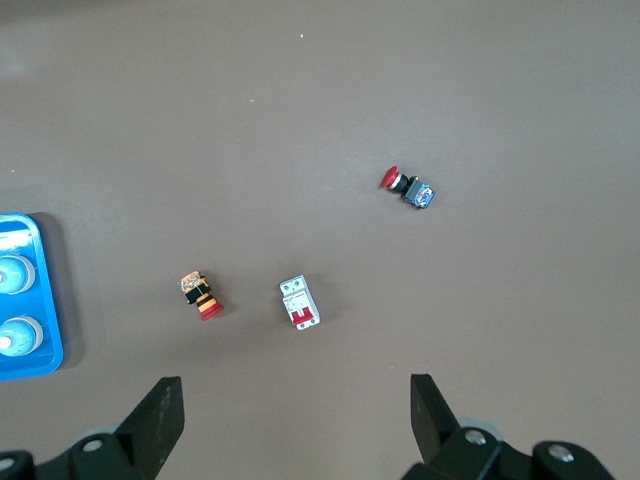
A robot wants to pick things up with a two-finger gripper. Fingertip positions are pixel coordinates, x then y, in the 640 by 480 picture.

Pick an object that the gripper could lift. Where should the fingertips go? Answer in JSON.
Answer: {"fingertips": [[283, 309], [318, 294]]}

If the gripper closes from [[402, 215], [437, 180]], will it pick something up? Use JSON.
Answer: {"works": true}

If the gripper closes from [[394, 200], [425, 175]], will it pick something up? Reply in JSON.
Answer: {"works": true}

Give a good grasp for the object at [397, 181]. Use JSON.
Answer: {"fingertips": [[397, 202], [416, 173]]}

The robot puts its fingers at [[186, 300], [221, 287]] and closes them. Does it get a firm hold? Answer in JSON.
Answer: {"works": true}

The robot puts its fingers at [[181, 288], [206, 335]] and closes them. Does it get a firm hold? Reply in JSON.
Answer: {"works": false, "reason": "slips"}

